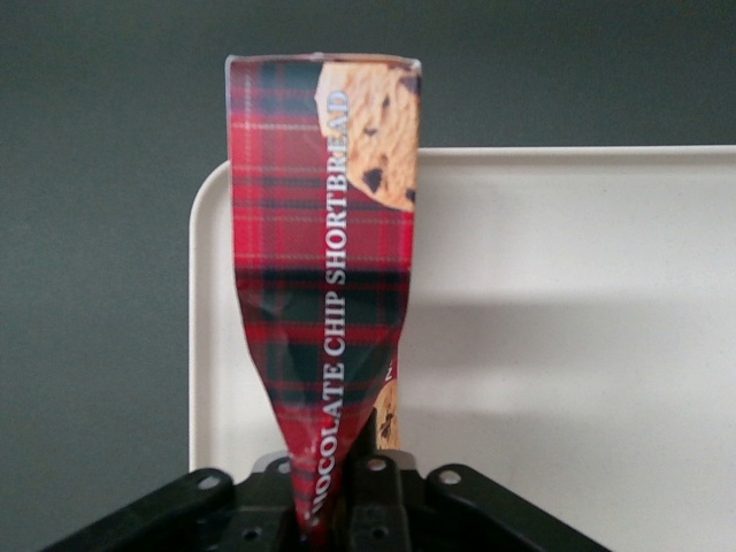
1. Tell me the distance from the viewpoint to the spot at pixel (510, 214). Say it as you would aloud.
twenty-one centimetres
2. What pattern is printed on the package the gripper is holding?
It has a tartan plaid pattern.
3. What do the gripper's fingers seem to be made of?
Black plastic, with metal screws
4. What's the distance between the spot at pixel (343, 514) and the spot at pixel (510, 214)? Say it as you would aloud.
fifteen centimetres
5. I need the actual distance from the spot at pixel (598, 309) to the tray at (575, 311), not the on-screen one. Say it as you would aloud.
one centimetre
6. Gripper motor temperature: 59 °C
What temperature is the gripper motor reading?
59 °C
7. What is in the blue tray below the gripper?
The tray is white, not blue, and nothing can be seen lying in it.
